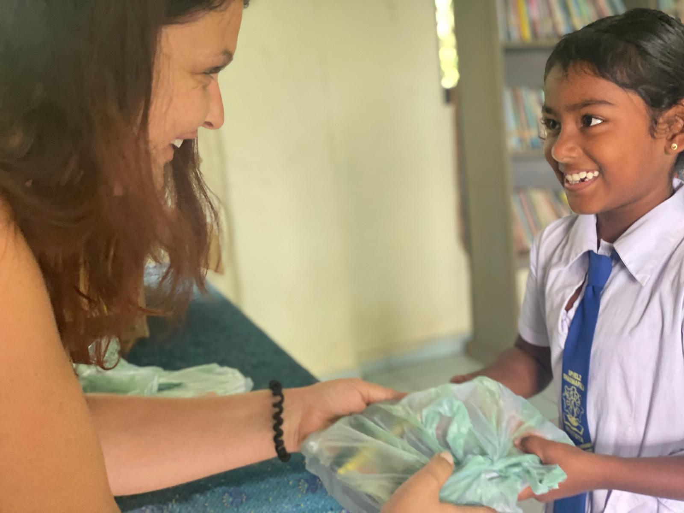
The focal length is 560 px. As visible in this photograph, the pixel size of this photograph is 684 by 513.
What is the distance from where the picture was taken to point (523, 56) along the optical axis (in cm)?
226

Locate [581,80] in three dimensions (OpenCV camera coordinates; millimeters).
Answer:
(301, -222, 709)

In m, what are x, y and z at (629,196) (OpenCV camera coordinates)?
(0.38, -0.08, 0.75)

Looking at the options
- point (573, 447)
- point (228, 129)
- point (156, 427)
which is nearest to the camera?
point (573, 447)

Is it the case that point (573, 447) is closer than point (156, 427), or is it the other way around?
point (573, 447)

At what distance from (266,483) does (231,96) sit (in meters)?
0.60

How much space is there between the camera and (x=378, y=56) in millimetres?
2410

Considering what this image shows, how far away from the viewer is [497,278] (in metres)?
2.40

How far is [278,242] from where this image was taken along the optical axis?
234cm

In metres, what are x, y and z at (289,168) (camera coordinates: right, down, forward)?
(-0.21, -0.36, 2.28)

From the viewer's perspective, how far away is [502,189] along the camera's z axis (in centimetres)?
226

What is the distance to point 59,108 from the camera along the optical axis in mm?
451

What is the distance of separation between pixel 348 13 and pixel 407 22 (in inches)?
10.4

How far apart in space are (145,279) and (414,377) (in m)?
1.56

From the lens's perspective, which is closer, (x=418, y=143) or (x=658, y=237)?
(x=658, y=237)

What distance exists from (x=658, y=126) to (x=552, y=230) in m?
0.24

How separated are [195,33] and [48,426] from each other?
0.36 meters

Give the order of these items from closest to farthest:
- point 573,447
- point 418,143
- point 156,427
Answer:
point 573,447 < point 156,427 < point 418,143

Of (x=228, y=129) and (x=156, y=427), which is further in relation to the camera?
(x=228, y=129)

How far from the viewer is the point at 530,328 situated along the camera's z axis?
93cm

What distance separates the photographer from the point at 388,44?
241cm

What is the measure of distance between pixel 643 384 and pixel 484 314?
1.81m

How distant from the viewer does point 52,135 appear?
463 mm
